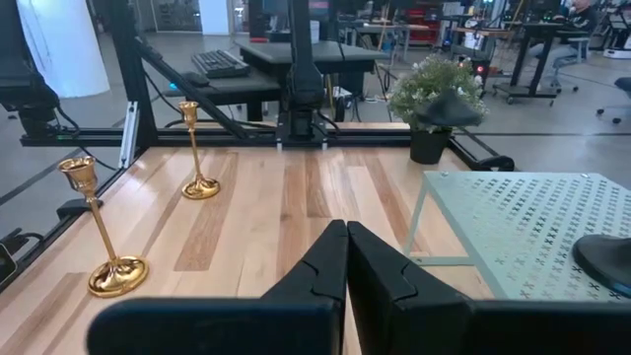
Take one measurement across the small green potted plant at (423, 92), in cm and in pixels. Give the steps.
Actual size ≈ 13.3 cm
Edge pixels: (406, 75), (454, 125)
Apparent size = √((454 - 406)² + (125 - 75)²) = 69 px
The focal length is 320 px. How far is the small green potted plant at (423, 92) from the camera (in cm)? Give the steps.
Depth = focal length · actual size / apparent size = 320 · 13.3 / 69 = 61.7 cm
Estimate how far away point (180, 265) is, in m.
0.41
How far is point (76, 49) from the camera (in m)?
3.27
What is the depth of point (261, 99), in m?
1.02
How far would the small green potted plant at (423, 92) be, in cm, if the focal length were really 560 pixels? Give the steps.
Depth = focal length · actual size / apparent size = 560 · 13.3 / 69 = 107.9 cm
